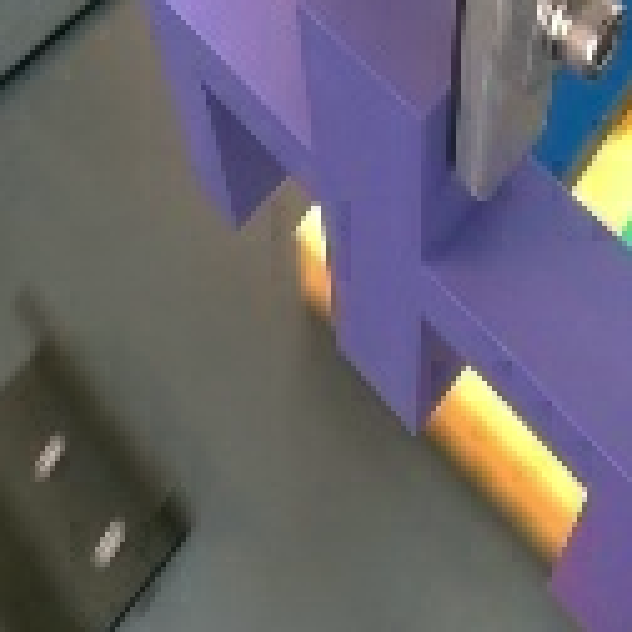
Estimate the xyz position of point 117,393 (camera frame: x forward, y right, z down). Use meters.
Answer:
(0.446, -0.109, 0.032)

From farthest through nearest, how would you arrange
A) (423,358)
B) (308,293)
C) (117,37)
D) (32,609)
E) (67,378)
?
(117,37), (308,293), (67,378), (32,609), (423,358)

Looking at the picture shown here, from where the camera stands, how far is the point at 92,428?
43.2 cm

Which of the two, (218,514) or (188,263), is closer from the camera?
(218,514)

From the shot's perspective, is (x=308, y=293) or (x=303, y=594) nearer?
(x=303, y=594)

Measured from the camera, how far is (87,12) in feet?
1.81

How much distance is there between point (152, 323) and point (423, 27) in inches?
13.95

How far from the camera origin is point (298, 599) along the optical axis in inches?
15.75

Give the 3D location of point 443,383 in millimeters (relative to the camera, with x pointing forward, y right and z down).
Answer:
(197, 32, 13)

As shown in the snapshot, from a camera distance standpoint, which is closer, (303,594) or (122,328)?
(303,594)

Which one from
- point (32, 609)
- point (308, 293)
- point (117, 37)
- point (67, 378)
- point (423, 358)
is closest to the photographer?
point (423, 358)

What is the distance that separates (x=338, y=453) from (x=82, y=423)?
138 mm

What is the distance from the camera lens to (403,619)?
0.39 metres

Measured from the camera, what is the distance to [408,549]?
0.41 metres

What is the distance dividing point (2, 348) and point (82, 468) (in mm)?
82

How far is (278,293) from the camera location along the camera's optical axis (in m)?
0.46

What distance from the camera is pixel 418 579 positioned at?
1.309ft

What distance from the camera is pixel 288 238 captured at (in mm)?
475

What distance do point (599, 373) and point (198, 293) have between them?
13.85 inches

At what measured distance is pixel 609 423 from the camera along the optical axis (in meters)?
0.13

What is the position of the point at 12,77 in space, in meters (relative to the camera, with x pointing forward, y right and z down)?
(0.533, -0.203, -0.121)

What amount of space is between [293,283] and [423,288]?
0.32 meters

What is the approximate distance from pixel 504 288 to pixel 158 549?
0.30 meters
